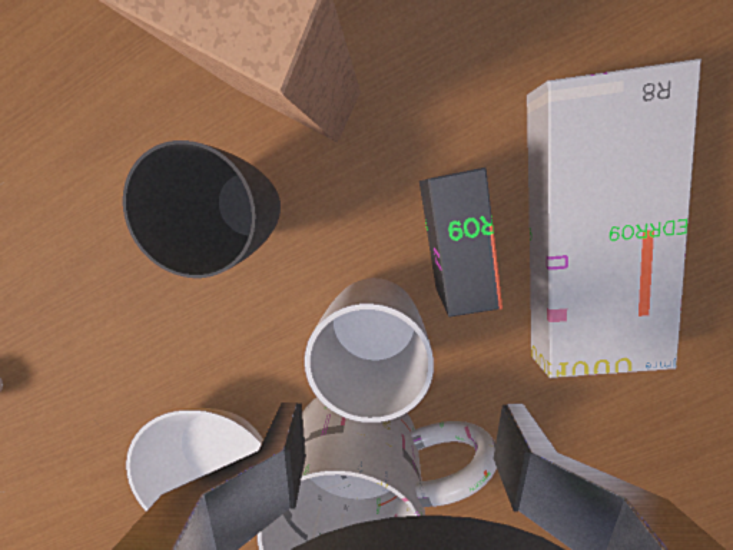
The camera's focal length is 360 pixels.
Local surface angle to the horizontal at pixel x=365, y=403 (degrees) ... 89°
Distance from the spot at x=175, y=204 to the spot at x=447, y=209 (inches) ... 4.6 inches
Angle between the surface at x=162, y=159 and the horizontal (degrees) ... 88°
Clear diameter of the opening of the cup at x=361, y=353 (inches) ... 1.9 inches
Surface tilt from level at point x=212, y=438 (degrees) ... 0°
